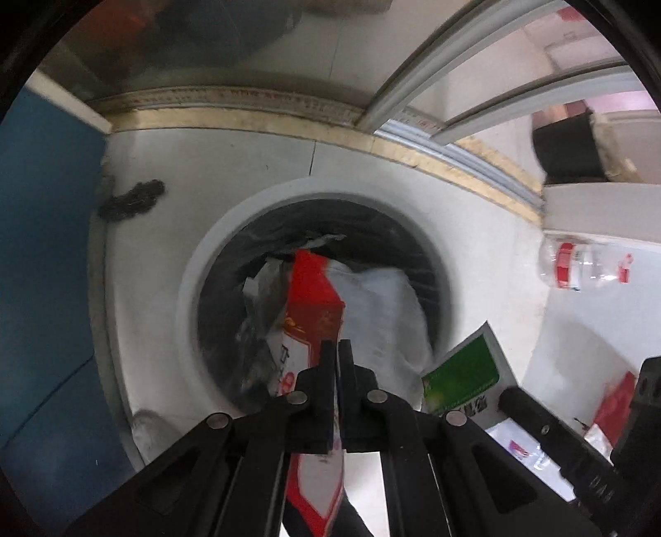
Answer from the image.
Q1. depth of the round white trash bin @ (186, 298)
[centimetres]
A1. around 17.8 cm

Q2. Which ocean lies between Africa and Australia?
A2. The Indian Ocean lies between Africa and Australia.

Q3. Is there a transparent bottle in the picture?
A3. Yes, there is a clear plastic bottle on the right side.

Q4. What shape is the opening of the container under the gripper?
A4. Round

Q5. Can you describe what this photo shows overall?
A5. A black gripper reaches over a round bin with a dark liner, holding a red and white package above it. The bin stands on a pale tiled floor beside a sliding-door track, with a blue surface on the left. A clear plastic bottle and other small items are on the right.

